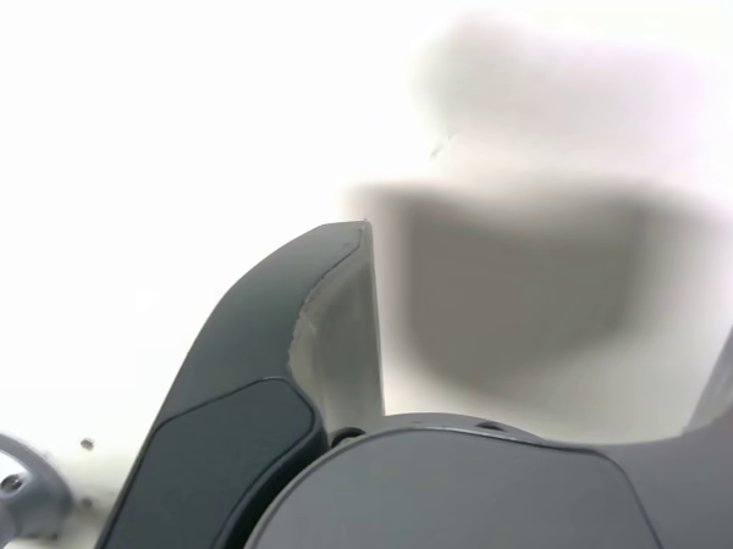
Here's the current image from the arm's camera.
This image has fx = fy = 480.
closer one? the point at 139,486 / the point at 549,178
the point at 139,486

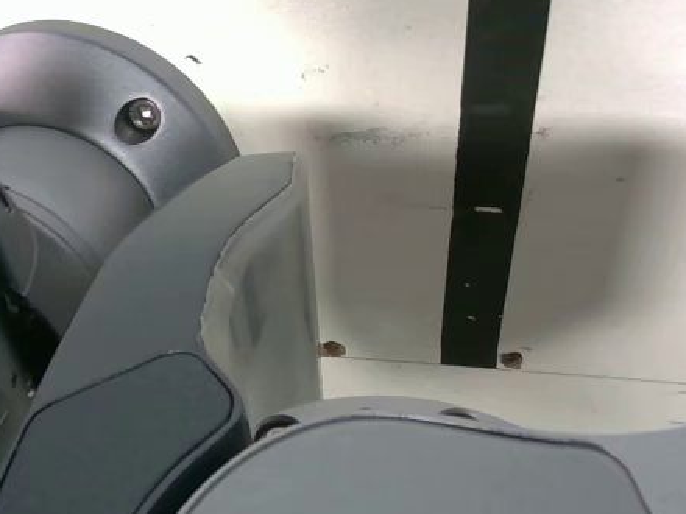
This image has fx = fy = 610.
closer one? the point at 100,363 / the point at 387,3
the point at 100,363

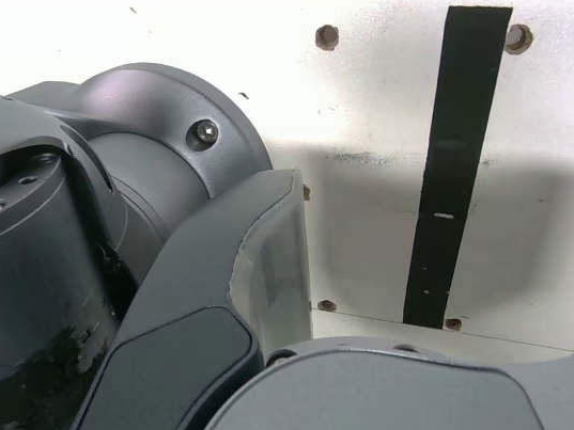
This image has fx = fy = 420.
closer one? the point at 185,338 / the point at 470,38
the point at 185,338

